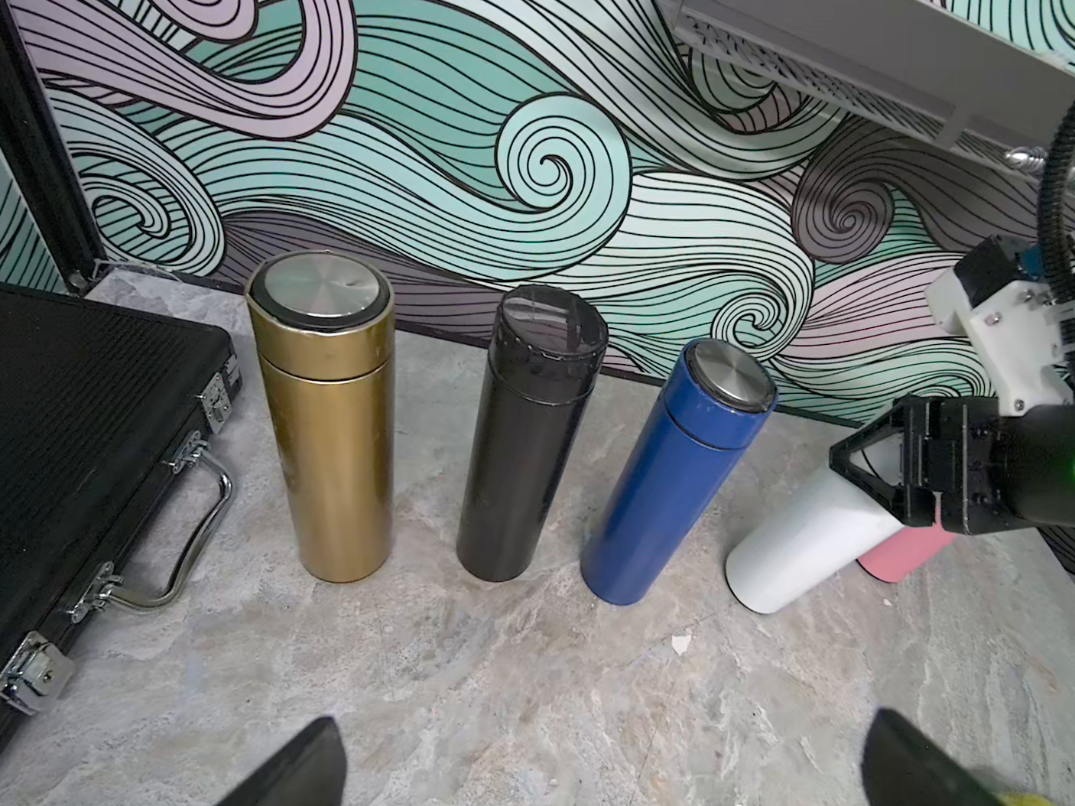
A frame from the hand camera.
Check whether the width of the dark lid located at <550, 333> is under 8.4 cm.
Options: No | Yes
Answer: Yes
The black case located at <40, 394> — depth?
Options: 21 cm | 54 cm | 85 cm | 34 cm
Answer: 34 cm
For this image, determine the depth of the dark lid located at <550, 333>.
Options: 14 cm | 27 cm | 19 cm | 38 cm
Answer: 27 cm
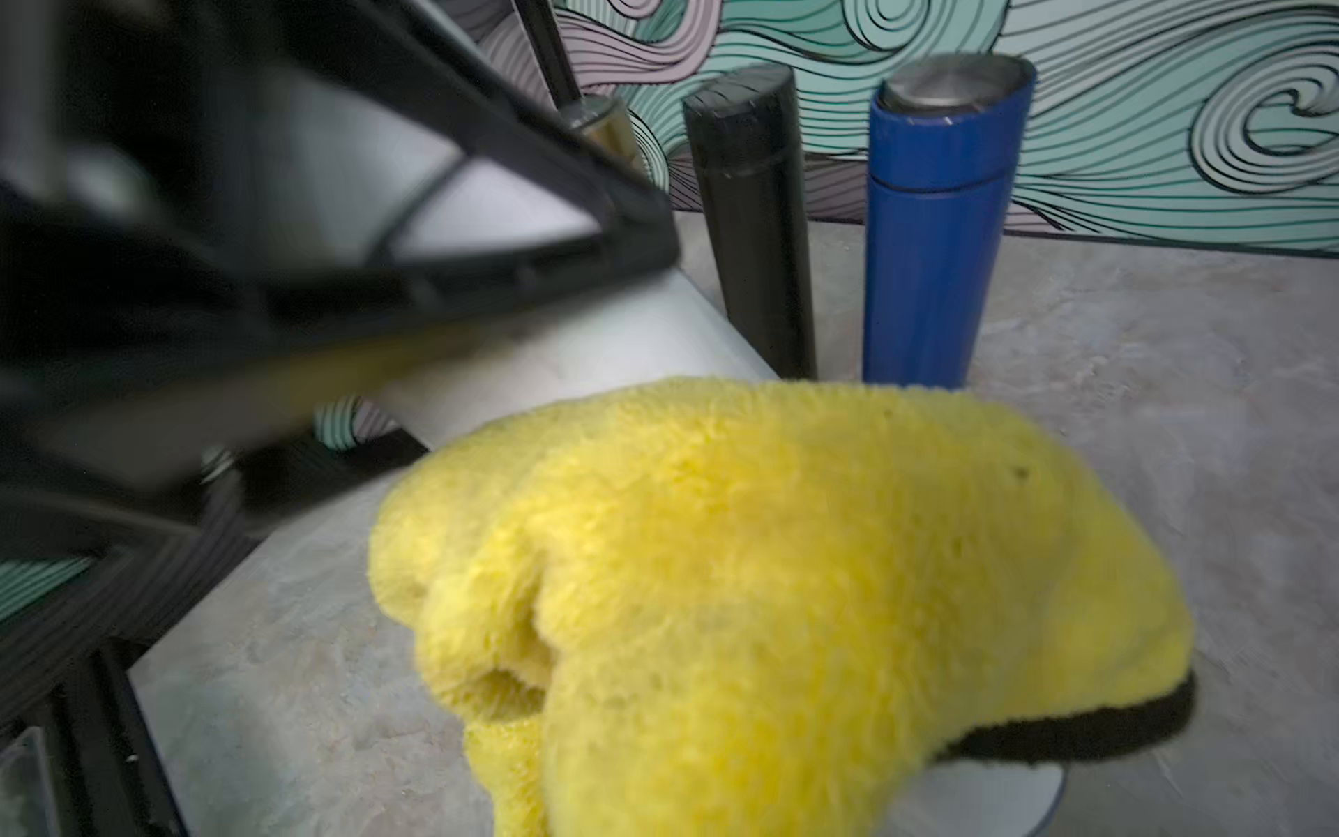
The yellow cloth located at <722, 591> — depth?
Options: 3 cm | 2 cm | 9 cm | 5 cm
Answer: 5 cm
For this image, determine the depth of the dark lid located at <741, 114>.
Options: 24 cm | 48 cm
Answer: 24 cm
